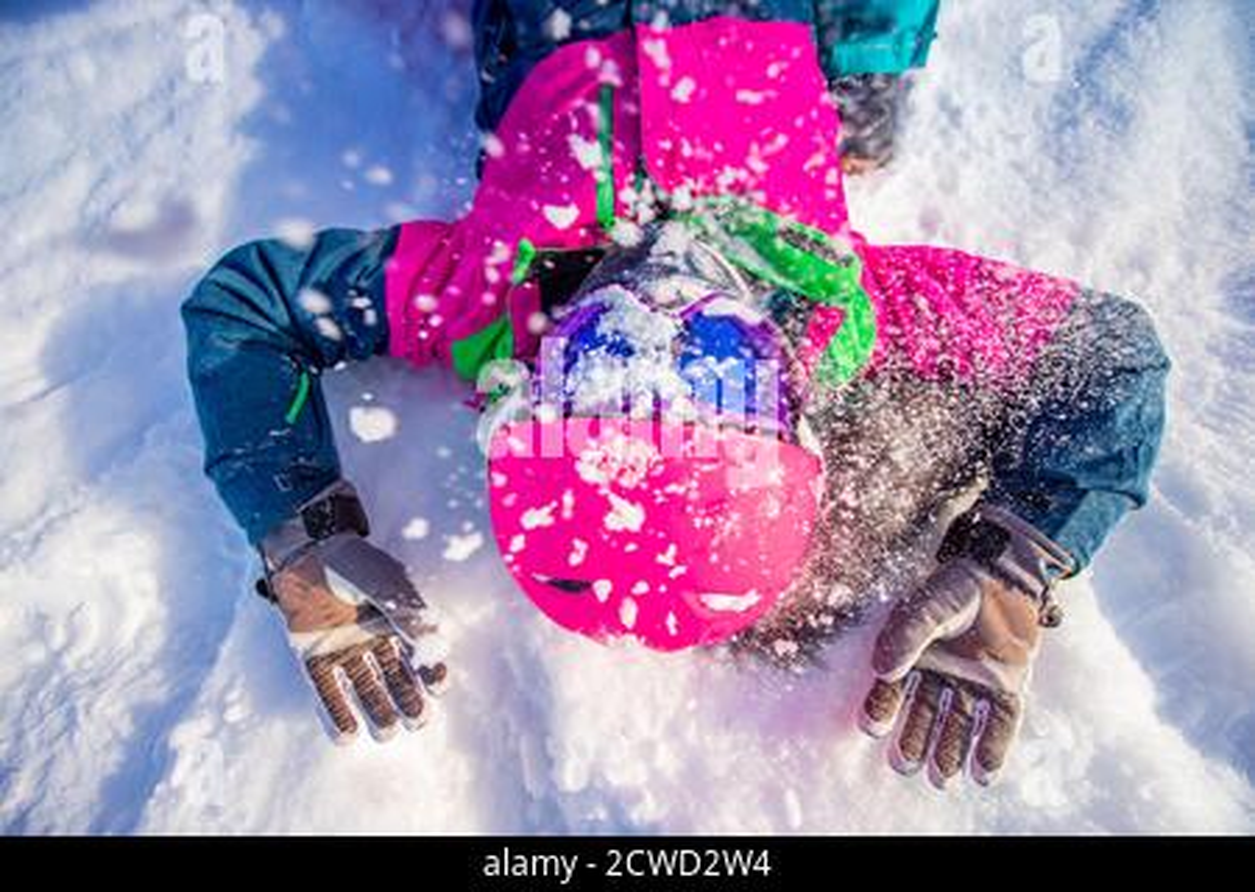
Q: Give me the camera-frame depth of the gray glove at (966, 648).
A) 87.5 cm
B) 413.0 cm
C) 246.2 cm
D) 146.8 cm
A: A) 87.5 cm
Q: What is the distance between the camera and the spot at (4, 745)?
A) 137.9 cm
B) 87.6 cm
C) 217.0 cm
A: B) 87.6 cm
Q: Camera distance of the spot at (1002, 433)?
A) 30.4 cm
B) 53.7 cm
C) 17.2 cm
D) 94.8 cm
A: D) 94.8 cm
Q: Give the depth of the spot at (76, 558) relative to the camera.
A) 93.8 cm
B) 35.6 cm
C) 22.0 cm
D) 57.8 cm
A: A) 93.8 cm
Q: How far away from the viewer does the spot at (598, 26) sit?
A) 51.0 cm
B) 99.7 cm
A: B) 99.7 cm
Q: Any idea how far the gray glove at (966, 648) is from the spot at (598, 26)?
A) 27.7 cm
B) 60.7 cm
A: B) 60.7 cm
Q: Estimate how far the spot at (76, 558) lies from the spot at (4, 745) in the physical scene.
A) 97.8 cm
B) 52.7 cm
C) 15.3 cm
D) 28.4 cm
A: C) 15.3 cm
